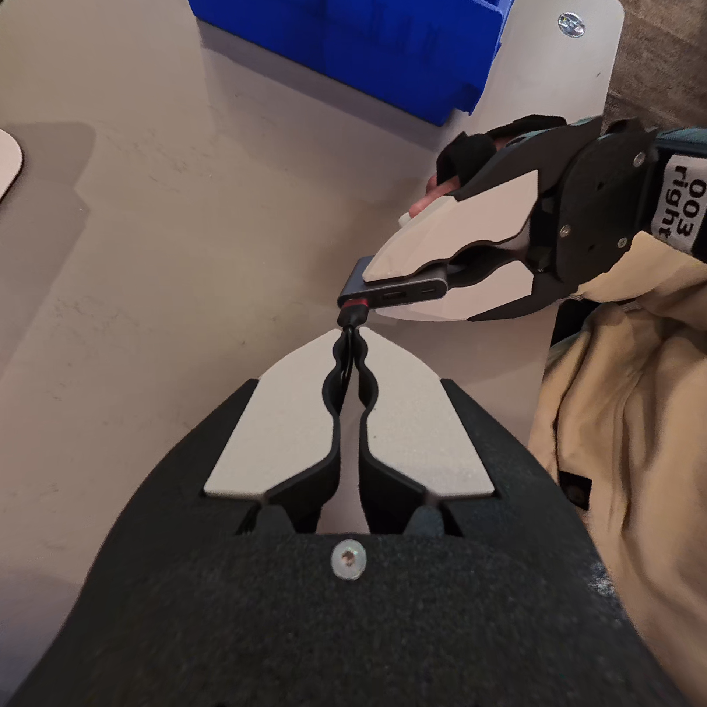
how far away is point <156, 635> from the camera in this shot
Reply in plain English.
Maybe 0.041 m.
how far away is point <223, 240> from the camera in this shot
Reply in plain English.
Maybe 0.259 m.
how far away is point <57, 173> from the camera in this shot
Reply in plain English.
Maybe 0.248 m.
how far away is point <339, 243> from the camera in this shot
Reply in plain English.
Maybe 0.273 m.
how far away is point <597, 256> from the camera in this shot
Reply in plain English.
Maybe 0.165 m.
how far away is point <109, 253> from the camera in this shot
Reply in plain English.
Maybe 0.244 m.
